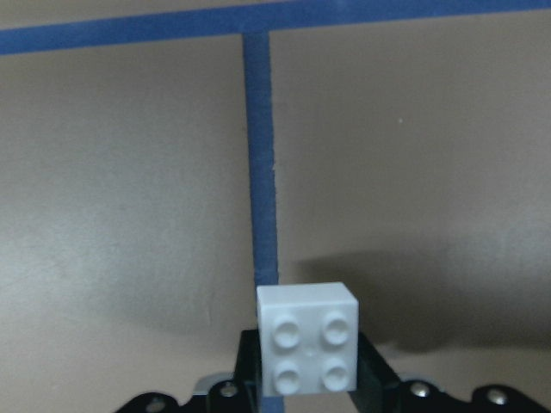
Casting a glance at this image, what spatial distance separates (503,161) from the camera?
0.15 meters

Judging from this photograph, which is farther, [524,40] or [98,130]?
[98,130]

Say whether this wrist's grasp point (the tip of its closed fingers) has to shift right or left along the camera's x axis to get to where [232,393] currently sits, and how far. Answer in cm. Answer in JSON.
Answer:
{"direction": "left", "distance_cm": 2.5}

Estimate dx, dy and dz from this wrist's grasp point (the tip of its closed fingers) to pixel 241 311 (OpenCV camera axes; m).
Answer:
(-0.028, -0.014, 0.010)

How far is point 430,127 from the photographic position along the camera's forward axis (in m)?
0.15

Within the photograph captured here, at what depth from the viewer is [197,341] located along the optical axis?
174 mm

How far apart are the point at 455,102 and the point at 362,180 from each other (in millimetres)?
44

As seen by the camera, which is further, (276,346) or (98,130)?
(98,130)

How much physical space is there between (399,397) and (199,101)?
4.95 inches

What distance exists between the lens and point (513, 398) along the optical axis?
10.8 cm

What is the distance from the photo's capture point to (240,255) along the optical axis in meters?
0.17

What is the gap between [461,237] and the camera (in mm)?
154

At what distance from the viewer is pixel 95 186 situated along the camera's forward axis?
17.0 centimetres

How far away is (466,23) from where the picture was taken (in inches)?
5.65

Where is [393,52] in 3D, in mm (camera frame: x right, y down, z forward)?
(43, -58, 148)

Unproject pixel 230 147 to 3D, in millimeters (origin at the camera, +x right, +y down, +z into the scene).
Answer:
(-19, -25, 161)

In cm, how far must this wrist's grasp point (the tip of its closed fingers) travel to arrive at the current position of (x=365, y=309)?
2.9

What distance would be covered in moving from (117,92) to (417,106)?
4.69 inches

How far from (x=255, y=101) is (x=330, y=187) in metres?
0.04

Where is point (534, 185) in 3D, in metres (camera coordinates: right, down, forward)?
(0.095, -0.008, 0.148)

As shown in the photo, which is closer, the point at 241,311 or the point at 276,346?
the point at 276,346

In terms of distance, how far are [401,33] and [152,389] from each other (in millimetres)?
181

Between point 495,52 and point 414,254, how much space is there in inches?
3.13

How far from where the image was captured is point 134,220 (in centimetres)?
17.0

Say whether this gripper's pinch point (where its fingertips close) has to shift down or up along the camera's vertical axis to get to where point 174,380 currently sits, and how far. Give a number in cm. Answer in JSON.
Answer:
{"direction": "down", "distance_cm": 2.0}
